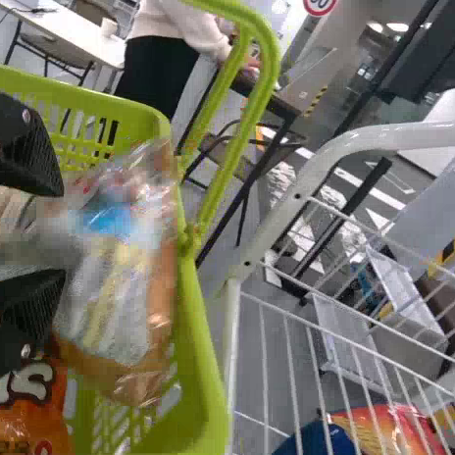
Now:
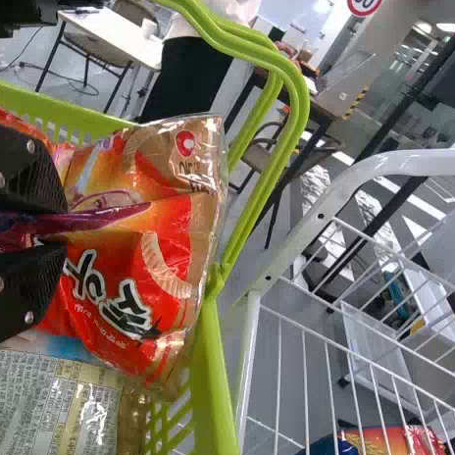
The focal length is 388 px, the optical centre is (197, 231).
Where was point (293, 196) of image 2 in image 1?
[261, 193]
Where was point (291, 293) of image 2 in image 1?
[264, 289]
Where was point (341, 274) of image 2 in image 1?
[312, 266]
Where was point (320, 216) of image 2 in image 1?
[296, 196]
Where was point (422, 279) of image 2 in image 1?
[388, 267]
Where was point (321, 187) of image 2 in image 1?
[287, 183]
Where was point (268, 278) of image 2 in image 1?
[247, 263]
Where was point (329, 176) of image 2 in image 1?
[295, 171]
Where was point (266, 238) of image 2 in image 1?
[236, 236]
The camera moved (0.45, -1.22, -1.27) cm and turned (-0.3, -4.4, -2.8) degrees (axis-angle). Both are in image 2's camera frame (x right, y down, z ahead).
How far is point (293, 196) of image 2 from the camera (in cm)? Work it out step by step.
In image 1: (261, 193)
Lens distortion: small
Corrected for the turn = (261, 193) rotated by (0.3, 4.4, 2.8) degrees = (294, 194)
Shift in y = 194 - 196 = -2 px, too small to triangulate
Depth by eye ≈ 339.0 cm
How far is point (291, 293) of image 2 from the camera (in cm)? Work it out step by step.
In image 1: (264, 289)
Lens distortion: small
Corrected for the turn = (264, 289) rotated by (0.3, 4.4, 2.8) degrees = (292, 292)
Shift in x = 292 - 291 = 1 px, too small to triangulate
Depth by eye ≈ 218.5 cm
